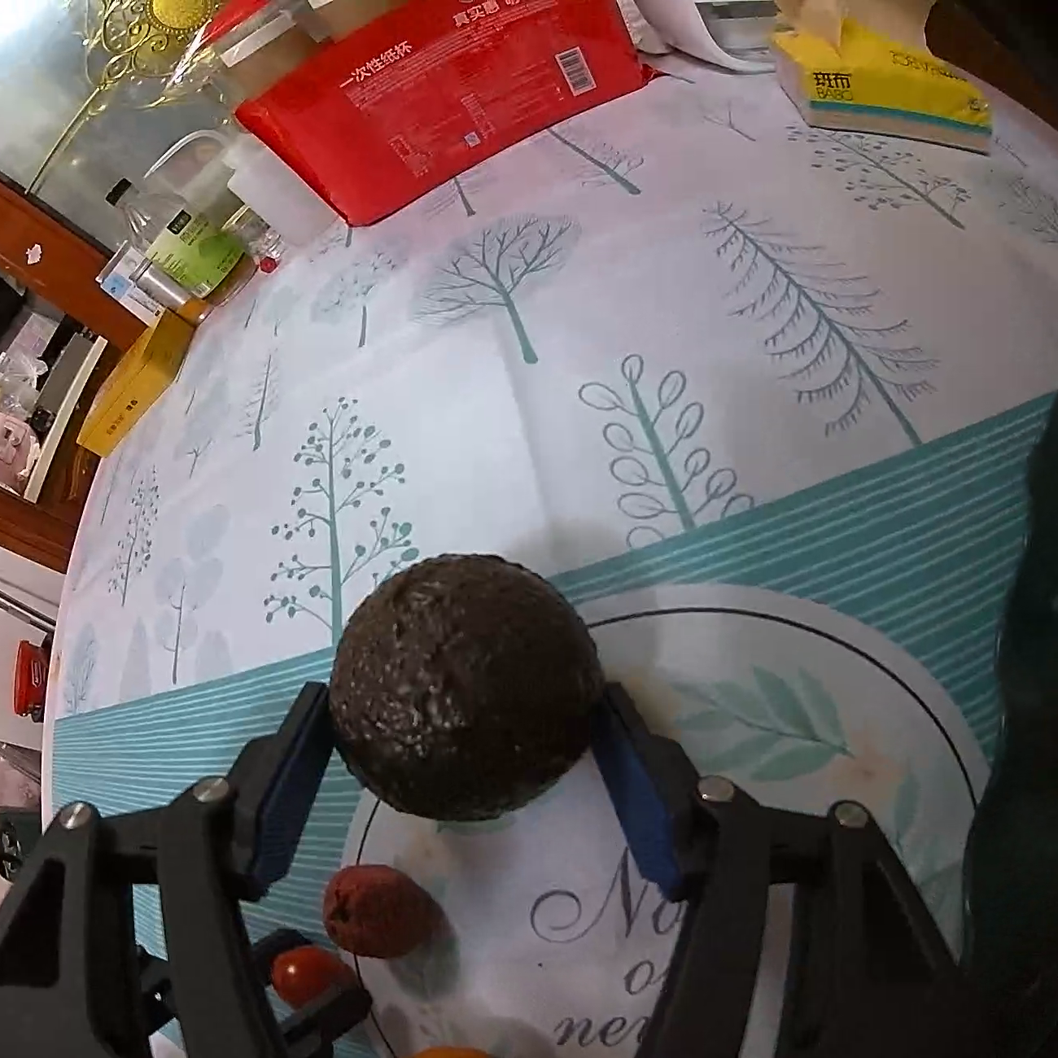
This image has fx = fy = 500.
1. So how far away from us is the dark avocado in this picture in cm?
8.7 cm
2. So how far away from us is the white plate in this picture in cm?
9.9 cm
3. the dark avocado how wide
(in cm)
5.7 cm
